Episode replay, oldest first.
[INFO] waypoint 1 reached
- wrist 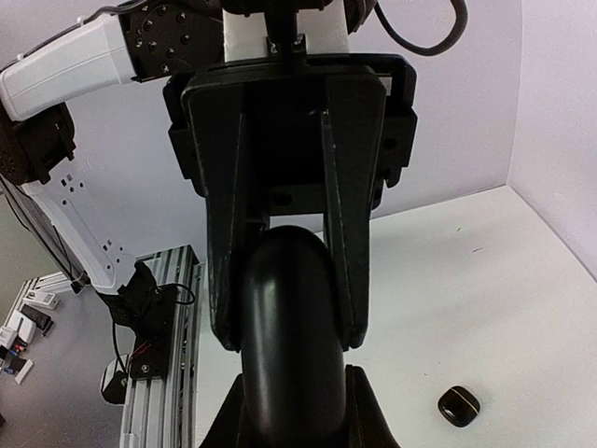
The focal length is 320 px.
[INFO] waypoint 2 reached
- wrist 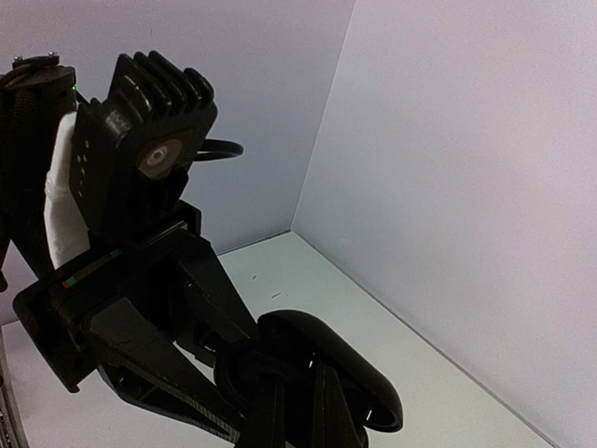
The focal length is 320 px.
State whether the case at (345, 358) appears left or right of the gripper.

right

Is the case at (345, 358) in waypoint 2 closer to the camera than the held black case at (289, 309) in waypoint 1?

no

